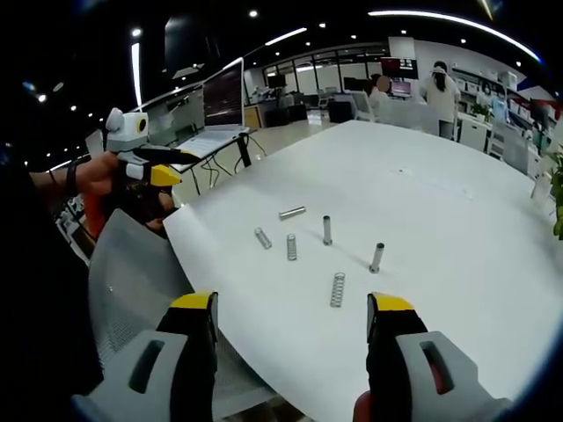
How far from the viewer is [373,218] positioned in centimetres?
35.2

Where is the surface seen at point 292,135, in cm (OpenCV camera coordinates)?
(8.2, -166.5, 367.9)

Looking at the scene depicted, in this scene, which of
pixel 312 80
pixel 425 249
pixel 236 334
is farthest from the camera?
pixel 312 80

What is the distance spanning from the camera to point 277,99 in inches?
178.53

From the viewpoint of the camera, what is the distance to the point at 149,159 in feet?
0.854

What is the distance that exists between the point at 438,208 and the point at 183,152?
0.561 meters

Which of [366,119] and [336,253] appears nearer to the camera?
[336,253]

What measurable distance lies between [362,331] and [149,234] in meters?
0.487

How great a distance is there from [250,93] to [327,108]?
252.3cm

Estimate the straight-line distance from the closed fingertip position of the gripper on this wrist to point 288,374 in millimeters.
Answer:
140

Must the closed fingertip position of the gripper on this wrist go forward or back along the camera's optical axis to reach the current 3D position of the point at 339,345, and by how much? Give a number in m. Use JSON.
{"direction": "forward", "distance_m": 0.061}

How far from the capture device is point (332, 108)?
13.476 feet

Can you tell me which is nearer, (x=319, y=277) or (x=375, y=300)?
(x=375, y=300)

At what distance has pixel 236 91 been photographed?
0.489m

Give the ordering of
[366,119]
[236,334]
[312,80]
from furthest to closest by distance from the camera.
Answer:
1. [312,80]
2. [366,119]
3. [236,334]

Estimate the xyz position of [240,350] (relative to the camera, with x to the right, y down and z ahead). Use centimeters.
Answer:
(-6.5, 18.5, 19.9)

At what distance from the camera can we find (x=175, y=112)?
452.8cm

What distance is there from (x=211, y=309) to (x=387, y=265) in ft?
0.888

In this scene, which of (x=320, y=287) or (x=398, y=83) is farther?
(x=398, y=83)

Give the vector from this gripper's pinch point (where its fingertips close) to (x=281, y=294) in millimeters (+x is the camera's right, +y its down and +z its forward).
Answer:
(-15, 58, 139)

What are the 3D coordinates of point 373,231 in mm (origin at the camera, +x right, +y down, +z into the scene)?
(160, 32, 325)

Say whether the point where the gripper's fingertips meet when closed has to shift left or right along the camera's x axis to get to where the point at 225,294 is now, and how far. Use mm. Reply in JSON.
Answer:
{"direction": "left", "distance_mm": 108}

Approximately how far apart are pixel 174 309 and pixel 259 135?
4629mm

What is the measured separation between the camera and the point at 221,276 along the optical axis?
0.307 metres

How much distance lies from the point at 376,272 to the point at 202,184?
268.0 centimetres

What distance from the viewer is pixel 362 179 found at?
471mm

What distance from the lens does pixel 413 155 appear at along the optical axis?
55.5 cm
